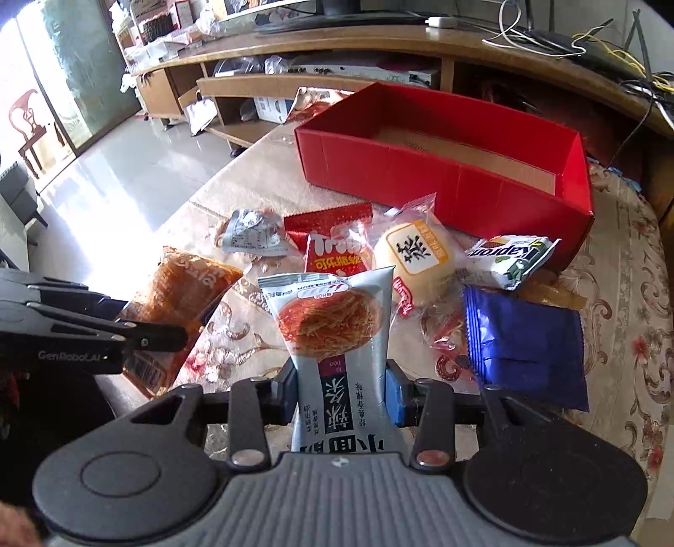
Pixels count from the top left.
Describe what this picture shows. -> Black robot grippers reach over a floral-covered table with assorted packaged snacks and an open red box, with a wooden desk and a shiny tiled floor behind.
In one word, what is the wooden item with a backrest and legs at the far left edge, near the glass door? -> Chair
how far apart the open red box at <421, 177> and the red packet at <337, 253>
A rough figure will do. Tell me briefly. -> Approximately 0.10 m.
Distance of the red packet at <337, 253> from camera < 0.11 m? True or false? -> false
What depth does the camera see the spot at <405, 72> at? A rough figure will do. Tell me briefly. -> About 0.41 m.
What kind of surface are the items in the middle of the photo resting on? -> They are resting on a table covered with a beige, floral-patterned tablecloth.
